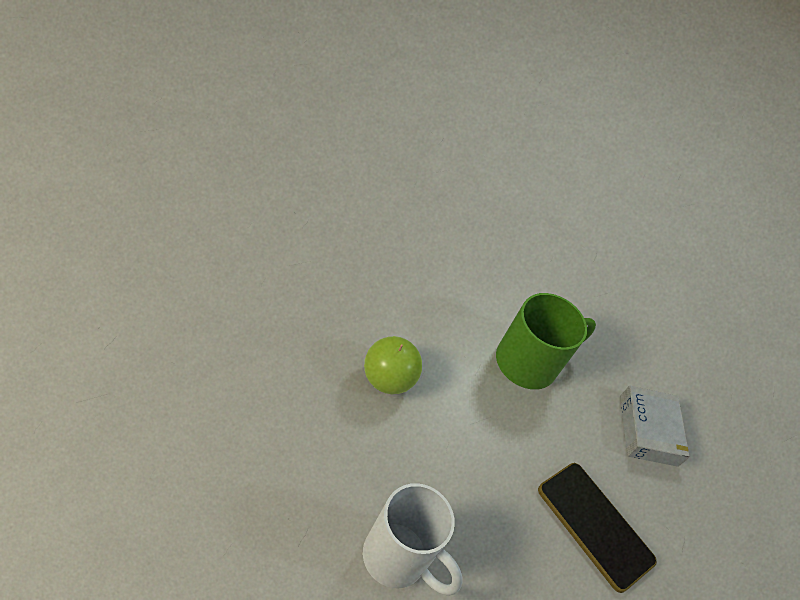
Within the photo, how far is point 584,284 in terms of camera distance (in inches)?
43.63

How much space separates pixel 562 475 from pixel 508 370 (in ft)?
0.485

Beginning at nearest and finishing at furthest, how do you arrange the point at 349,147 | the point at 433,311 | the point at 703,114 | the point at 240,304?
the point at 240,304 → the point at 433,311 → the point at 349,147 → the point at 703,114

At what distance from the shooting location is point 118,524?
73.7 cm

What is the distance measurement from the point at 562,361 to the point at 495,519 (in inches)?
8.30

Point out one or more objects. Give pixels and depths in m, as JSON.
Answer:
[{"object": "phone", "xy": [597, 527], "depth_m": 0.854}]

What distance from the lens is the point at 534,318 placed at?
3.226 feet

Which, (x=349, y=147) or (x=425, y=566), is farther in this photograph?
(x=349, y=147)

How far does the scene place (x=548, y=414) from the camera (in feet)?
3.104

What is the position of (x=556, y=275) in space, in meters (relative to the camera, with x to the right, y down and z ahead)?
(0.232, -0.036, 1.106)

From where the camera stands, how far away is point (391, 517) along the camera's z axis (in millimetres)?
785

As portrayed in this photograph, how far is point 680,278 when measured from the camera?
1.169 meters

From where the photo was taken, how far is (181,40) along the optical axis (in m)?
1.234

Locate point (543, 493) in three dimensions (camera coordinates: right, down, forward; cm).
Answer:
(16.6, 22.4, 86.5)

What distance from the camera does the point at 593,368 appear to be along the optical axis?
1011mm

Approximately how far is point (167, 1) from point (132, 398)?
0.788 metres

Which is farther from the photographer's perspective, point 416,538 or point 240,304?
point 240,304

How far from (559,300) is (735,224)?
52.6 centimetres
